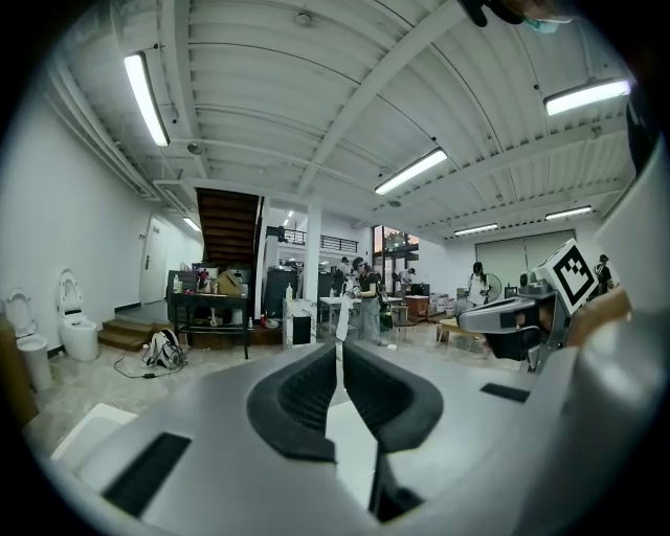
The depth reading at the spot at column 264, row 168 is two hundred thirteen centimetres.
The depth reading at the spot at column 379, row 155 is one hundred eighty-five centimetres.
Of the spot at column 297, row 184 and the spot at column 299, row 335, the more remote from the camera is the spot at column 297, row 184.
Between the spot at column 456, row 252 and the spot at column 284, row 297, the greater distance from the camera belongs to the spot at column 456, row 252.
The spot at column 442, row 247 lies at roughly five hundred thirty-seven centimetres from the camera.
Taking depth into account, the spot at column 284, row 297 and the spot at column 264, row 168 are two hundred twenty centimetres apart.
